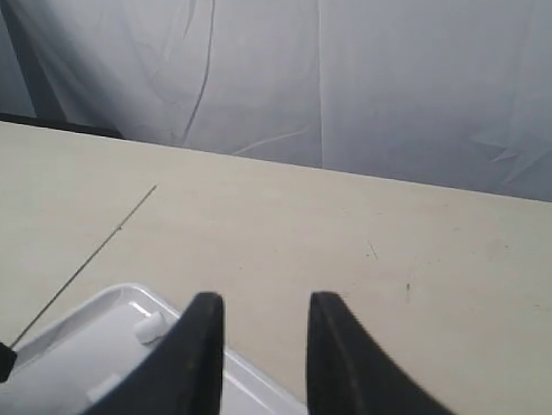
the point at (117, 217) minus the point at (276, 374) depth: 17.7 cm
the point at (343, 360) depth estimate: 8.9 cm
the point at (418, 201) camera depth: 61.9 cm
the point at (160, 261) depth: 55.2 cm
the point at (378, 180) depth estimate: 65.8 cm
